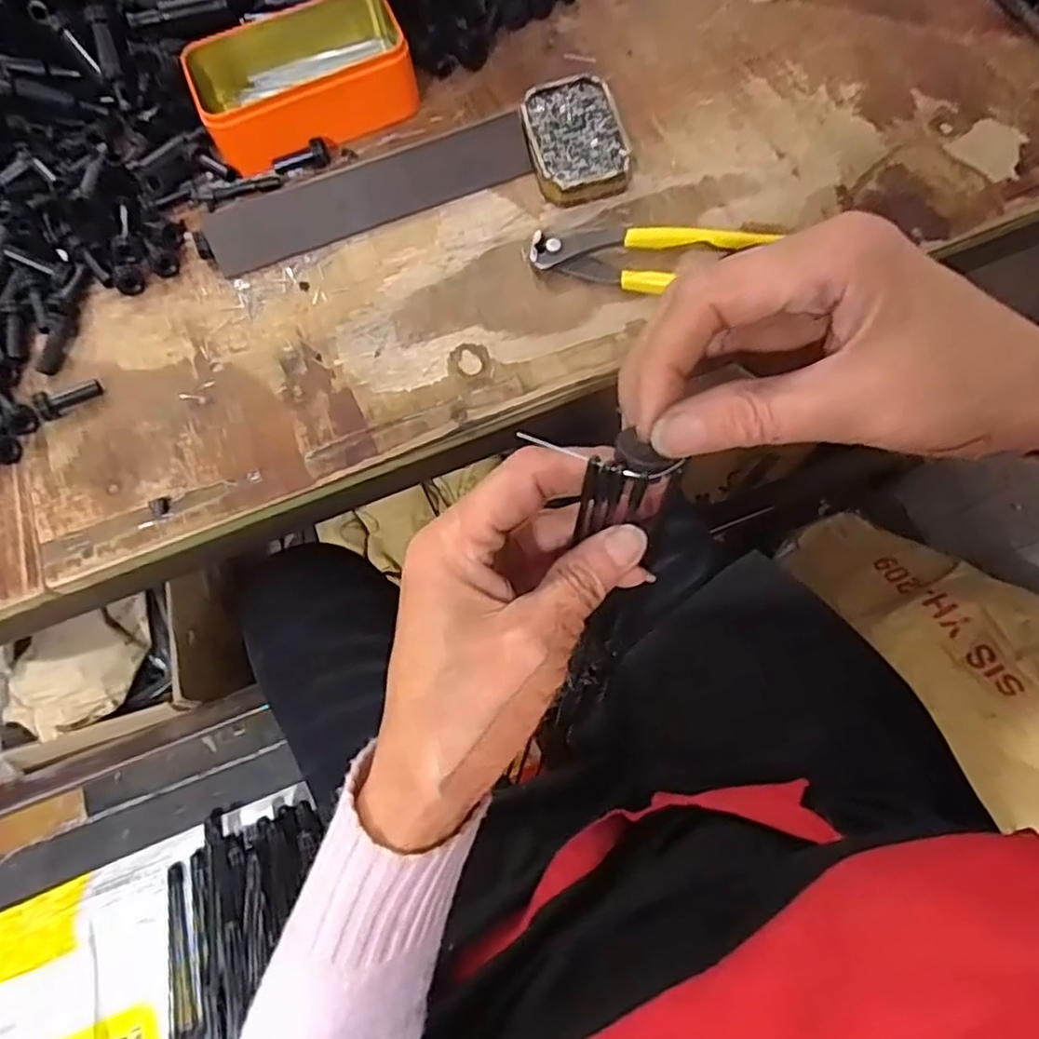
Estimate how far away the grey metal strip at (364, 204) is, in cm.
45.9
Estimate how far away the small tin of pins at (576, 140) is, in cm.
46.2
